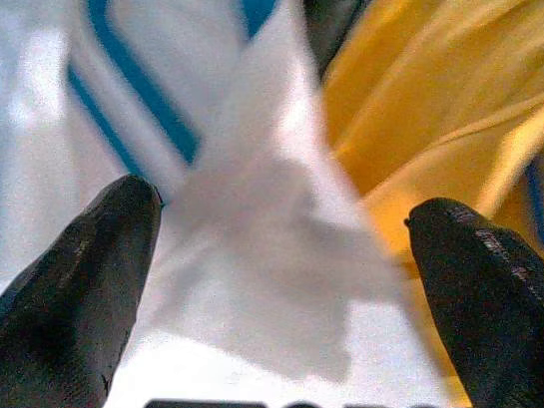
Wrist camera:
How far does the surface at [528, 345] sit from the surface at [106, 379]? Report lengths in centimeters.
7.4 centimeters.
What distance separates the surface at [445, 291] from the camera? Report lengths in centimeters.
9.2 centimeters.
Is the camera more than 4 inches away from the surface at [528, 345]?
No.
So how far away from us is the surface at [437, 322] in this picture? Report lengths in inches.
3.9 inches.
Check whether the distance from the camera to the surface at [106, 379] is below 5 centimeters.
No.
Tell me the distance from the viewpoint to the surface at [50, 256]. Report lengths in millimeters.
65 millimeters.
